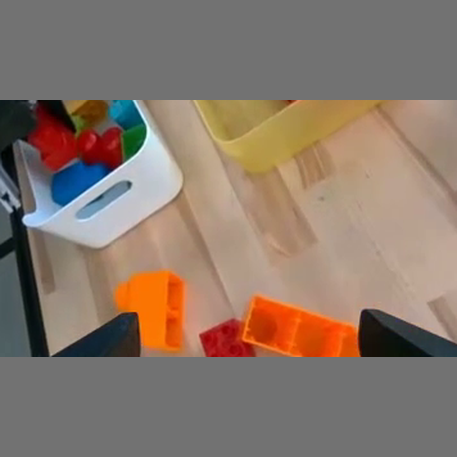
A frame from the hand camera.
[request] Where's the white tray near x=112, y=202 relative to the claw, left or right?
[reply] Left
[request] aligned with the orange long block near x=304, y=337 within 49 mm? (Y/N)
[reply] N
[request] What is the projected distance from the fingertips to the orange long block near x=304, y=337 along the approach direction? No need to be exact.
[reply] 146 mm
